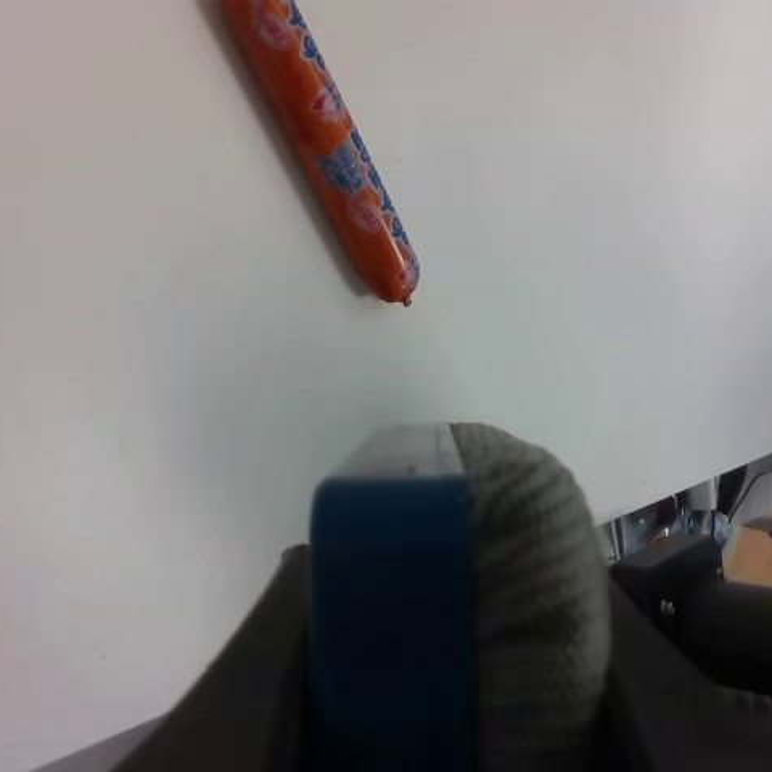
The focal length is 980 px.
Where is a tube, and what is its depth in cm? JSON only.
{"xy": [319, 135], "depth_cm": 44.7}
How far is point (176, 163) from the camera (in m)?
0.417
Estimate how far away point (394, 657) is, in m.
0.082
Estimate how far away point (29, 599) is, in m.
0.375
